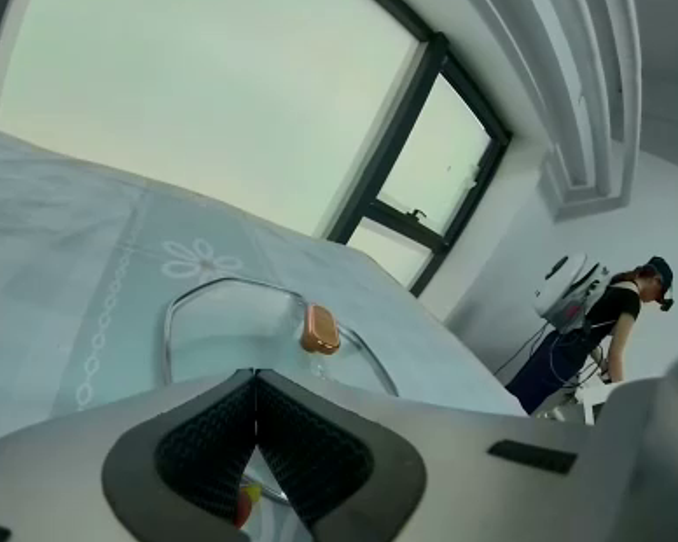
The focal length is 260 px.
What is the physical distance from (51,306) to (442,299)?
1961mm

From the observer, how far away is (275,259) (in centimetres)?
54.2

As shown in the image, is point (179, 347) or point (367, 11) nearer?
point (179, 347)

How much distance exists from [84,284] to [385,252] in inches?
60.43

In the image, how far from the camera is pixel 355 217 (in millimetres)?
1273

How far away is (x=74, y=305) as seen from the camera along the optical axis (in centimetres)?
16.8

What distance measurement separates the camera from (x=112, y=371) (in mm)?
157

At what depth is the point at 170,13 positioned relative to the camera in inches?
20.00

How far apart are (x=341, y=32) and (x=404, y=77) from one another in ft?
1.239

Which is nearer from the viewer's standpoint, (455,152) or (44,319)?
(44,319)

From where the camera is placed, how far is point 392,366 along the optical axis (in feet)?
1.476

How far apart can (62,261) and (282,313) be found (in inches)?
11.87

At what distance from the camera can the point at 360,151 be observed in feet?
3.930

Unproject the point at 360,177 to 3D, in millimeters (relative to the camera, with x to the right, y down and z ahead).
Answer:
(116, -434, 1224)

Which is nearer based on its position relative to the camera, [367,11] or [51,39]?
[51,39]

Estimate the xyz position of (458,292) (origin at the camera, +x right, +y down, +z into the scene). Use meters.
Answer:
(0.788, 0.149, 1.785)

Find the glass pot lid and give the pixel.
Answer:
[222,322]

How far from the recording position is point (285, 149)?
3.310ft
